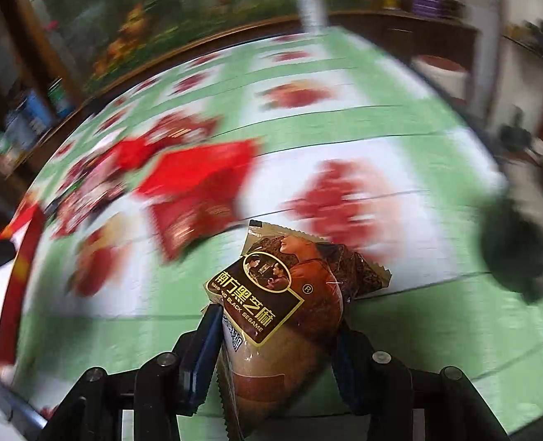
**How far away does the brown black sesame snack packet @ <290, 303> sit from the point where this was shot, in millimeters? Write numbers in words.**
ninety-three millimetres

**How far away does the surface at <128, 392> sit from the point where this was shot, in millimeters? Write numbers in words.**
fifty-eight millimetres

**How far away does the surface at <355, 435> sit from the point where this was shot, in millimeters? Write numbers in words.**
eighty-two millimetres

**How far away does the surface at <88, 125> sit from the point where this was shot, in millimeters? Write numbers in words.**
five hundred sixty-six millimetres

